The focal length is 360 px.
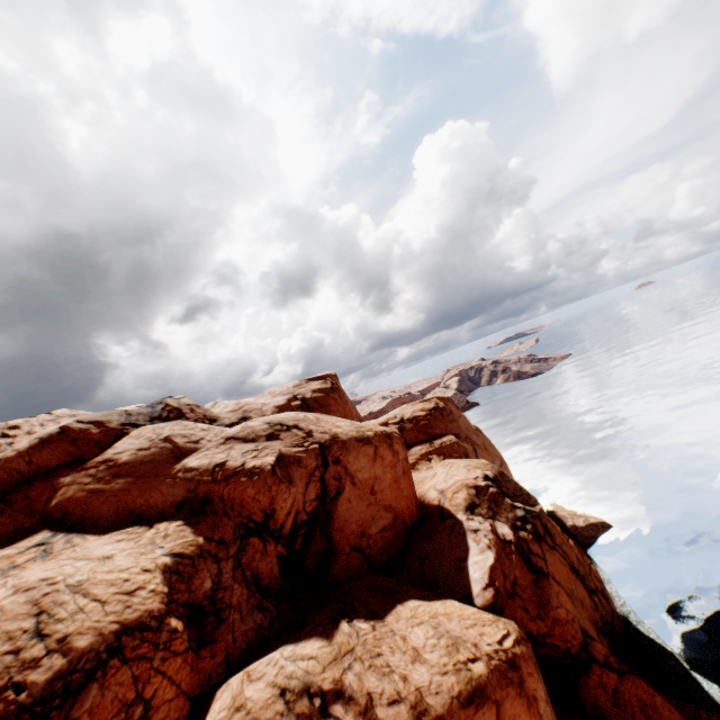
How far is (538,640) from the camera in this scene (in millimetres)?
20062

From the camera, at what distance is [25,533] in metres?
18.4

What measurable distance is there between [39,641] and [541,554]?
84.6 feet

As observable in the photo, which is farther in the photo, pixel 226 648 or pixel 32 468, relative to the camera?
pixel 32 468

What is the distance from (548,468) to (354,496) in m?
47.5

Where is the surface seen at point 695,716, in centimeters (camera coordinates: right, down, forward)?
(1882, 1995, 2017)

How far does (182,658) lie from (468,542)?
55.2 ft

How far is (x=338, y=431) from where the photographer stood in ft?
90.9

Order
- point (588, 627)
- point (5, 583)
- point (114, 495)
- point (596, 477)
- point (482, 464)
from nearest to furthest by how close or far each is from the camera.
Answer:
point (5, 583) → point (114, 495) → point (588, 627) → point (482, 464) → point (596, 477)

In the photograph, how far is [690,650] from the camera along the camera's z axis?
25625 millimetres

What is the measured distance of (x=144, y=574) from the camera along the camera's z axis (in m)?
15.1

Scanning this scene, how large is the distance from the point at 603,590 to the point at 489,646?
20.4m

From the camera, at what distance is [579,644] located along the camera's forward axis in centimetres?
2083

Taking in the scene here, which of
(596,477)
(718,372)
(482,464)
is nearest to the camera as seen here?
(482,464)

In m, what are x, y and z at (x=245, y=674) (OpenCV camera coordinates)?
(-4.47, 12.32, 14.10)

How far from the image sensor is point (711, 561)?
31719mm

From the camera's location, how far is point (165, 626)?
13758 millimetres

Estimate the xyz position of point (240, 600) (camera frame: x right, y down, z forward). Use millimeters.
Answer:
(-5829, 11686, 17516)

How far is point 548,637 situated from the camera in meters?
20.2

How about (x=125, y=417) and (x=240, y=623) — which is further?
(x=125, y=417)

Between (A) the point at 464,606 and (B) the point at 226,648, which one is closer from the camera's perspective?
(B) the point at 226,648

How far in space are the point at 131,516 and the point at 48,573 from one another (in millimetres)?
5948

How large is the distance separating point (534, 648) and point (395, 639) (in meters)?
9.75
